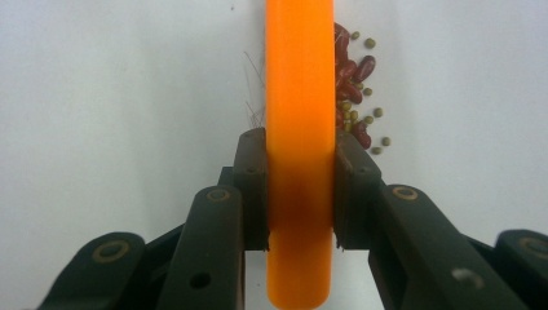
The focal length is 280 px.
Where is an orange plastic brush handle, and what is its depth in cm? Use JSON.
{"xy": [299, 18], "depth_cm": 7.7}
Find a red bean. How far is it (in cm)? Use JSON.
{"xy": [366, 67], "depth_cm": 14.7}
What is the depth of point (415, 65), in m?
0.148
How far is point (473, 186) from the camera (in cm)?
14.9
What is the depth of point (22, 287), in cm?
17.4
